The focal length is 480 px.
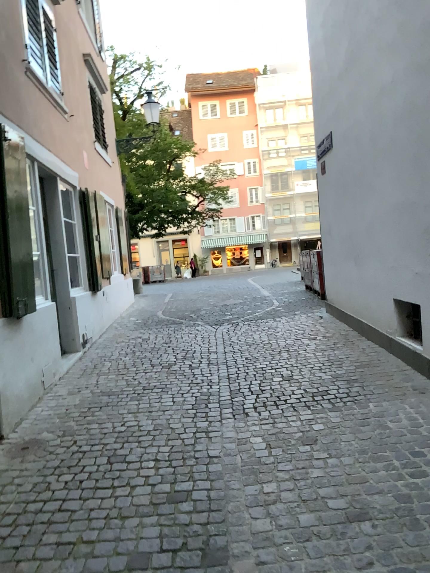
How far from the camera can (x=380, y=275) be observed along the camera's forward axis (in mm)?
4766

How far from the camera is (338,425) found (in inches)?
126

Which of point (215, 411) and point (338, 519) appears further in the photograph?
point (215, 411)

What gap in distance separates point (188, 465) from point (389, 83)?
11.6 ft

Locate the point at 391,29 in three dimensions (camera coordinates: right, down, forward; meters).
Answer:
(1.49, -2.11, 4.03)

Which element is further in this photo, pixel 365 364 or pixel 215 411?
pixel 365 364

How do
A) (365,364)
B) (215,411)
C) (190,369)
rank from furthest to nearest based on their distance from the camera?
(190,369)
(365,364)
(215,411)

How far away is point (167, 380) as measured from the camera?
4.62 meters

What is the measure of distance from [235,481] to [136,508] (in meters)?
0.55

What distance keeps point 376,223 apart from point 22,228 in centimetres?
327

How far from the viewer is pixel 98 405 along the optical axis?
13.1 ft

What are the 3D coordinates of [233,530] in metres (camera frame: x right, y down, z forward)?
(0.09, 1.15, 2.20)

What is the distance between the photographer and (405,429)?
303cm

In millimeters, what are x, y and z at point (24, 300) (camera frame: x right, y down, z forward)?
(-1553, 162, 3930)

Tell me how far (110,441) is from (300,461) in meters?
1.32

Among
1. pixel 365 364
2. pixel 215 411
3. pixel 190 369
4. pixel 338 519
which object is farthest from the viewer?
pixel 190 369

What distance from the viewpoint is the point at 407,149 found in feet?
13.4

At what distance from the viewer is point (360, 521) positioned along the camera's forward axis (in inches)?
84.9

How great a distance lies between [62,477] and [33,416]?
3.74 feet

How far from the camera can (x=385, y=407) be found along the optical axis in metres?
3.42

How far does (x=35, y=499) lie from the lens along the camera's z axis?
2.60 metres

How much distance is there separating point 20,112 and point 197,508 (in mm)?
3997
